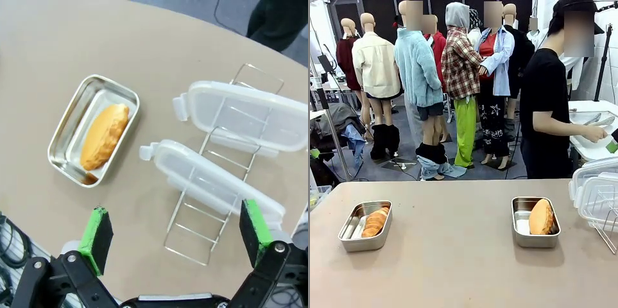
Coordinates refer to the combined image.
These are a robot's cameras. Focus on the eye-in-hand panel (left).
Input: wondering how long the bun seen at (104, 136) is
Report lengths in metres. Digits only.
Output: 0.142
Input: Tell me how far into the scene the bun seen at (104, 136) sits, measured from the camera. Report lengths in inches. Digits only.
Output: 15.8
